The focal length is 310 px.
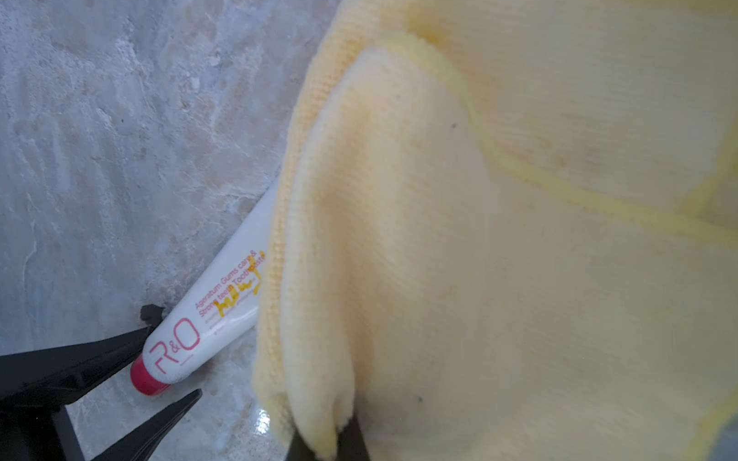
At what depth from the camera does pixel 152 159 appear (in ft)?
0.562

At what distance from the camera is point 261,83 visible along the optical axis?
14.6cm

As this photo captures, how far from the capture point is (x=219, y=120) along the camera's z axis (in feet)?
0.509

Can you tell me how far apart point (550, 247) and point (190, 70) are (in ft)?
0.602

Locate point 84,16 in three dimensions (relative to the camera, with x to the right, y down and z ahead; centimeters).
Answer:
(-16.9, -11.9, 16.7)

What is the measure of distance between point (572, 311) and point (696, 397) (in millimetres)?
48

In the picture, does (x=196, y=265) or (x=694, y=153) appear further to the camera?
(x=196, y=265)

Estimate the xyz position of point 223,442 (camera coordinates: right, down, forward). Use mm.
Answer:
(-99, 134, 196)

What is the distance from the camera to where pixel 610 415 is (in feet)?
0.400

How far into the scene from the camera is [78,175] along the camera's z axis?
19.0 cm

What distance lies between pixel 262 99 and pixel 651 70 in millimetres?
145

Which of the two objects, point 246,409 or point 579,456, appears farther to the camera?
point 246,409

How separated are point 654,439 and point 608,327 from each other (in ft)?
0.138

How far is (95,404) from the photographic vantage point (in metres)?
0.231

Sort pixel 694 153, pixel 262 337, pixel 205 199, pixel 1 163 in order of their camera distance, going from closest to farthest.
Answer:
pixel 262 337 < pixel 694 153 < pixel 205 199 < pixel 1 163

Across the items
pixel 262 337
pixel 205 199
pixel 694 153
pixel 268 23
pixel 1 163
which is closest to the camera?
pixel 262 337

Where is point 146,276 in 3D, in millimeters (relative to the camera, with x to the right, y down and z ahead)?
(-148, 28, 189)

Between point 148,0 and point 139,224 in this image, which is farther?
point 139,224

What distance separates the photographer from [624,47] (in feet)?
0.341

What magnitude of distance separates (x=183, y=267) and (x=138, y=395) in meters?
0.119

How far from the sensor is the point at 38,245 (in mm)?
216

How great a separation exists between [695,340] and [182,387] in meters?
0.261

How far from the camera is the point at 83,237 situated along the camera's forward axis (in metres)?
0.200
